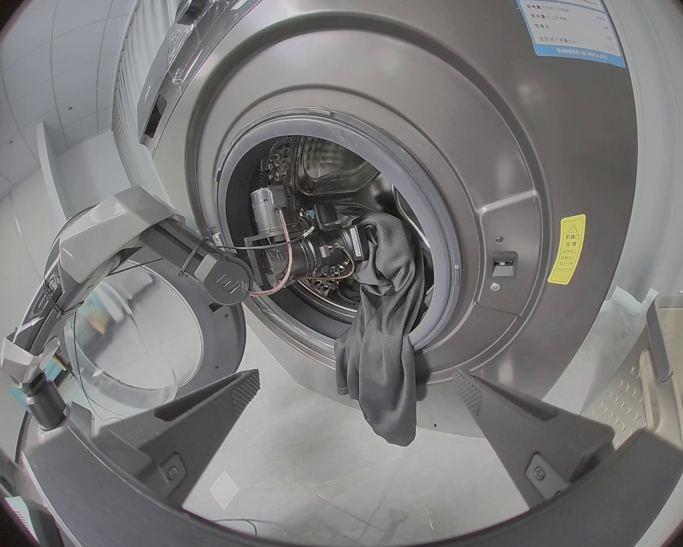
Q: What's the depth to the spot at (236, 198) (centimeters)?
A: 25.9 centimeters
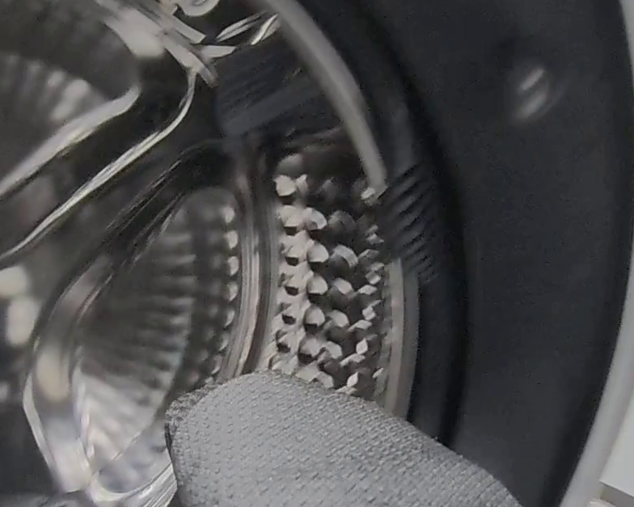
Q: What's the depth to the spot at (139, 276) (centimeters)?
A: 30.5 centimeters
